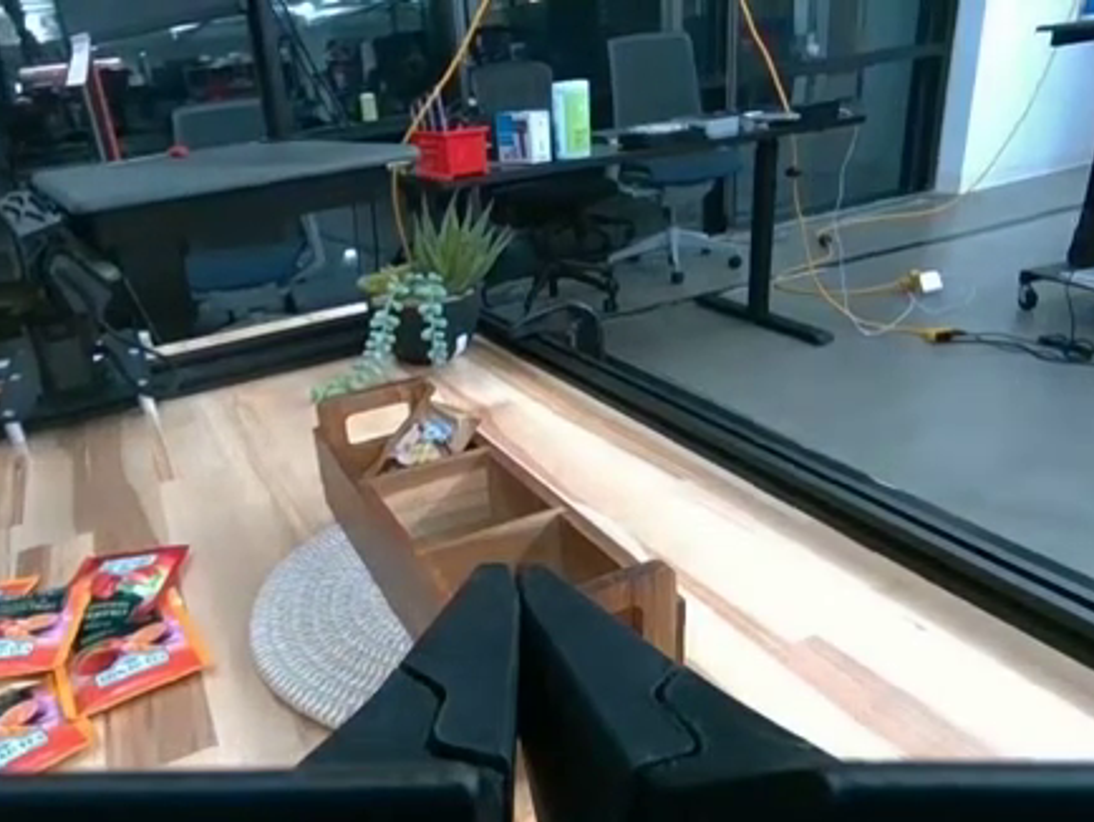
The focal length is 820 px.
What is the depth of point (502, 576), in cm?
10.0
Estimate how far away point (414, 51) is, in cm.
343.4
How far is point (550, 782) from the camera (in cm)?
8.2
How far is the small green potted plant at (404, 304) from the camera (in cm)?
72.7
